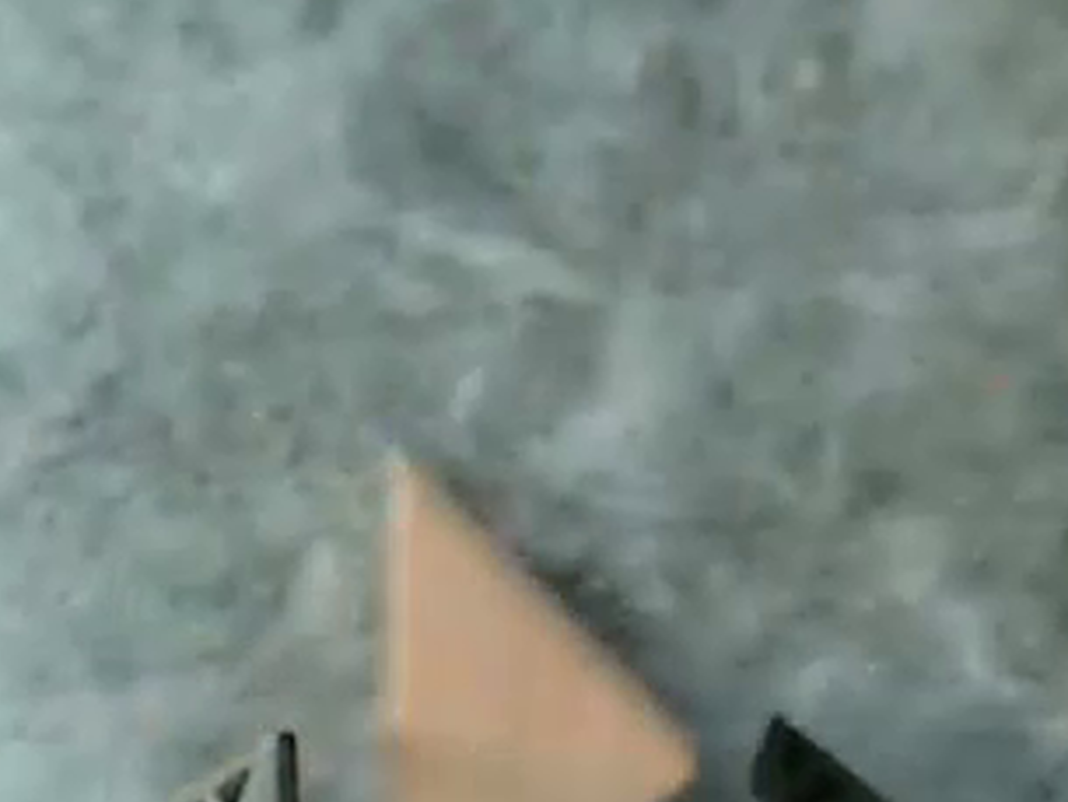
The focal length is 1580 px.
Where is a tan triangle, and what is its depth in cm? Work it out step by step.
Pixel: (484, 695)
Opposite edges: (383, 745), (695, 755)
Apparent span = √((695 - 383)² + (755 - 745)²) = 312 px
True span ≈ 2.5 cm
Distance = focal length × true span / apparent span = 1580 × 2.5 / 312 = 12.7 cm
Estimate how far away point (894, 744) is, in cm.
13.2
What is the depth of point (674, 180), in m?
0.121
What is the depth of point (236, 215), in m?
0.122
